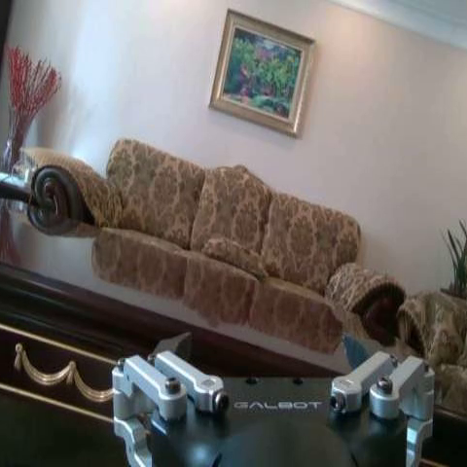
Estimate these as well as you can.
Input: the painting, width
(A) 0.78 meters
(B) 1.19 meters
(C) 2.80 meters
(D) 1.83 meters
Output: A
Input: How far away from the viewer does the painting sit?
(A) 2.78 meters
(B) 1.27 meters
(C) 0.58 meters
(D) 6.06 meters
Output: A
